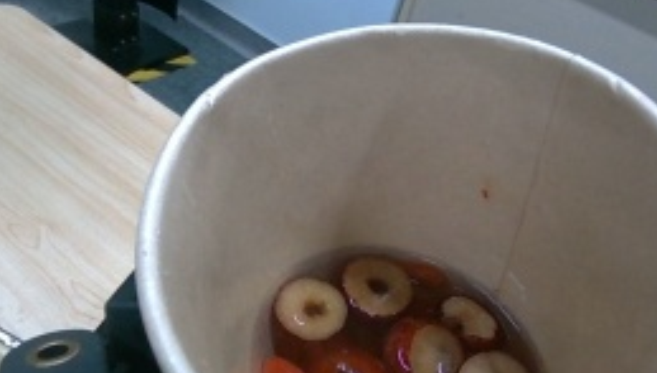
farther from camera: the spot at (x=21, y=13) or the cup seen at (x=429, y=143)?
Looks like the spot at (x=21, y=13).

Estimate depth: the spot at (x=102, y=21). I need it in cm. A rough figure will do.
Somewhere near 164 cm.

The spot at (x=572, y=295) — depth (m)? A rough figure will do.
It's about 0.10 m away.

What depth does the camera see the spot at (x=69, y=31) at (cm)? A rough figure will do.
About 166 cm.

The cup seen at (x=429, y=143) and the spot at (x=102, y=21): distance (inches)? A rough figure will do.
Straight line: 68 in.

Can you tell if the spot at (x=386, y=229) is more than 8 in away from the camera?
no

